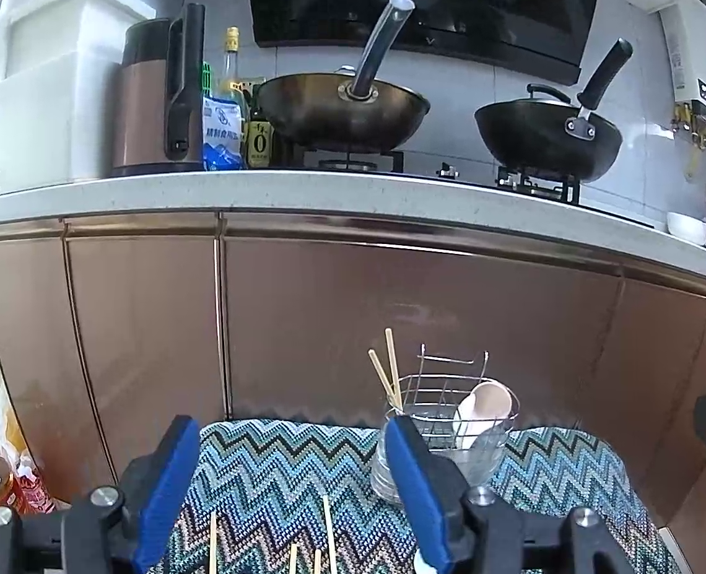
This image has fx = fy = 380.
1. Tell me the distance from the viewpoint to point (56, 303). Answer in centimeters. Answer in a sentence.
It's roughly 47.0 centimetres from the lens.
2. Identify whichever of point (308, 126) and point (118, 544) lies farther from the camera. Answer in a sentence.
Point (308, 126) is further away.
3. Is point (418, 236) in front of point (324, 558), as seen from the camera? Answer yes or no.
No.
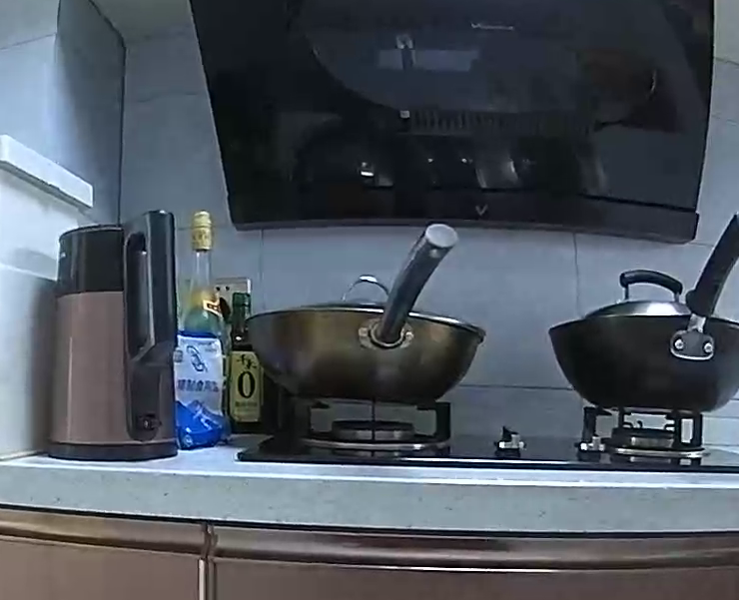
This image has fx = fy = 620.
4. Tell me the distance from the viewpoint to point (560, 497). Answer in centimeters. Answer in a sentence.
It's roughly 51.8 centimetres from the lens.
5. Identify whichever of point (432, 82) and point (104, 19) lies farther from the camera. Answer in a sentence.
Point (104, 19) is further away.
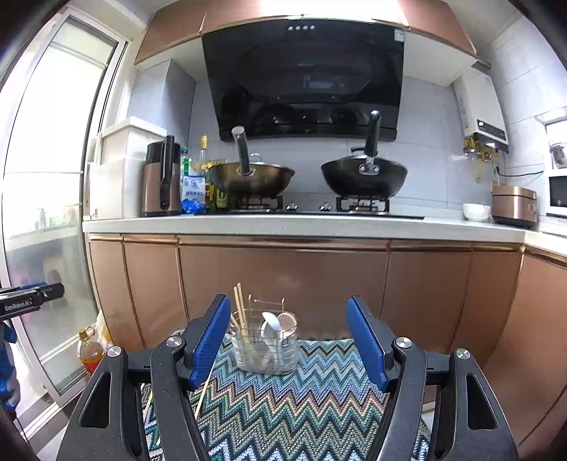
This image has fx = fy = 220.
6. Tell me the distance from the viewpoint to point (111, 249). Answer in centimeters. Answer in a sentence.
It's roughly 60.8 centimetres from the lens.
7. Identify whichever of point (290, 352) and the black range hood at (305, 78) lies farther from the camera. Answer in a sentence.
The black range hood at (305, 78) is further away.
